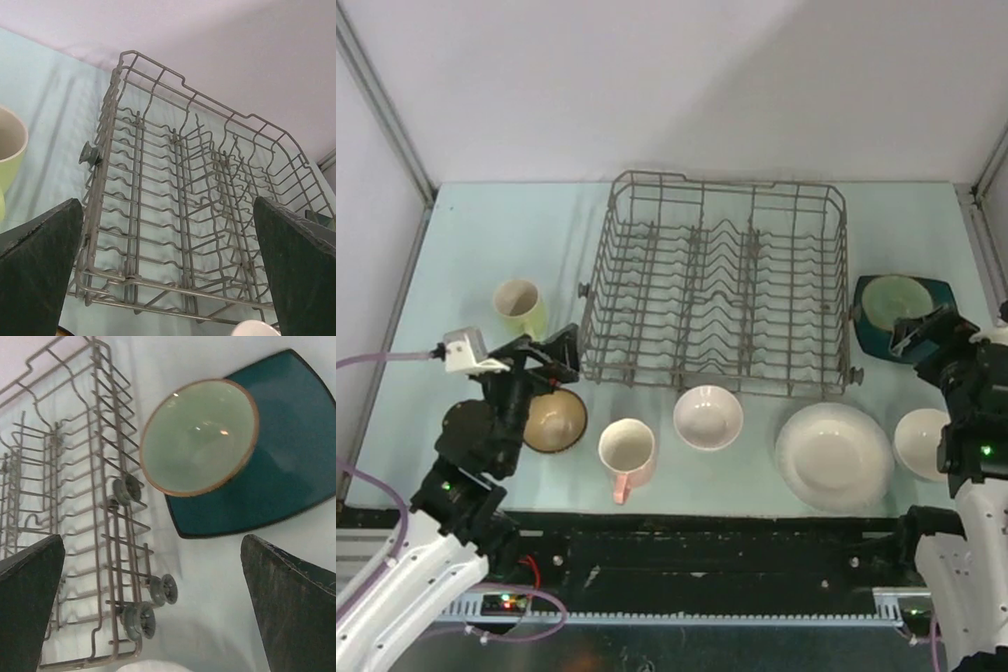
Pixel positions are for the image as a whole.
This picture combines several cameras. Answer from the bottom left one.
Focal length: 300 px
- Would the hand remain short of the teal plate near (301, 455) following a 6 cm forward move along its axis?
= yes
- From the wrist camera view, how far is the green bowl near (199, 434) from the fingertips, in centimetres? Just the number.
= 20
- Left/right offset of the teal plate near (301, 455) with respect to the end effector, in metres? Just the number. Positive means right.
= 0.14
